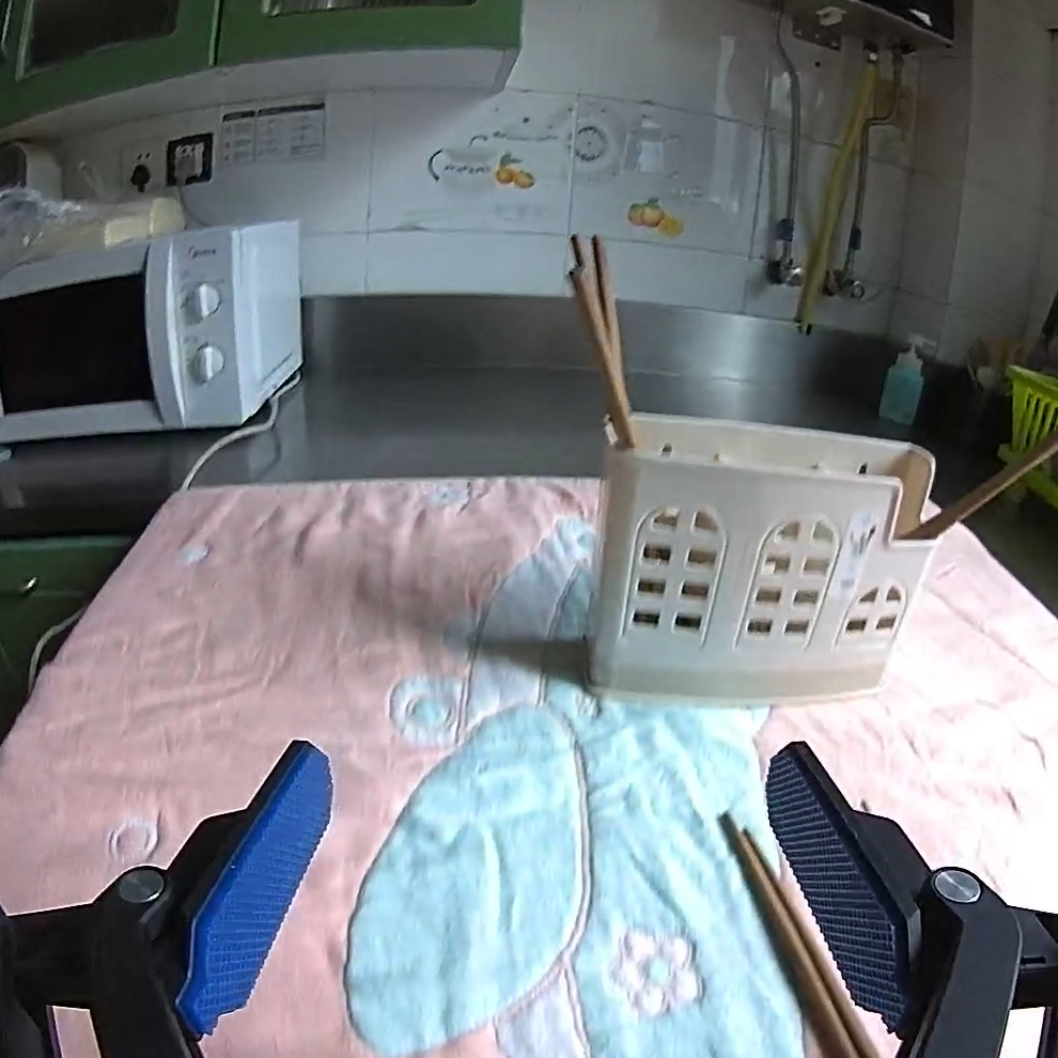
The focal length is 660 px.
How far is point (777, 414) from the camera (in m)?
0.953
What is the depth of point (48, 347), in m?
0.624
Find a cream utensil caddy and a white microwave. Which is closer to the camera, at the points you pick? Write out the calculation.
Cream utensil caddy: pixel (756, 570), depth ~ 31.8 cm
White microwave: pixel (125, 352), depth ~ 64.4 cm
Compare the depths: 31.8 < 64.4
Closer: cream utensil caddy
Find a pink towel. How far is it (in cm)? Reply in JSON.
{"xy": [246, 629], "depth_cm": 38.5}
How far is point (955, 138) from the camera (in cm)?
80.8
